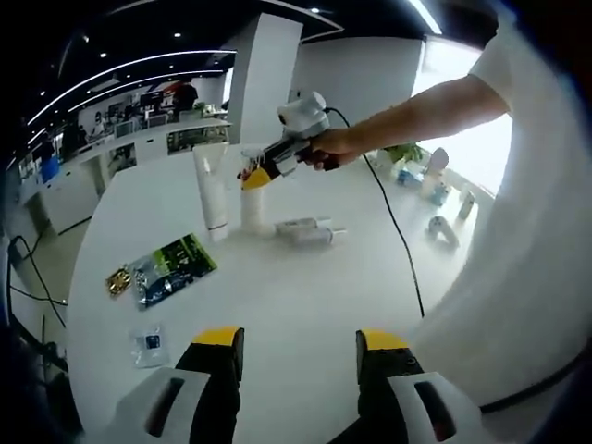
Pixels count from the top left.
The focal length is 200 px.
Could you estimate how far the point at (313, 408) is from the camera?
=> roughly 16.6 centimeters
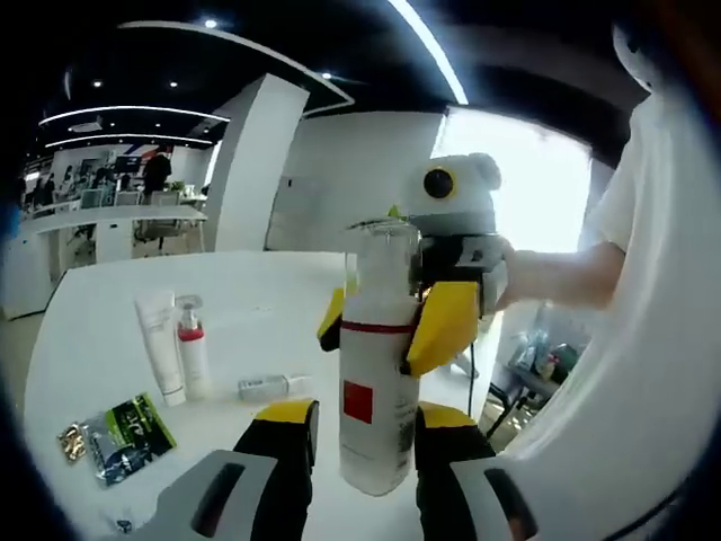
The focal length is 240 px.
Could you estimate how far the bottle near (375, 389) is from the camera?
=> roughly 8.4 centimeters
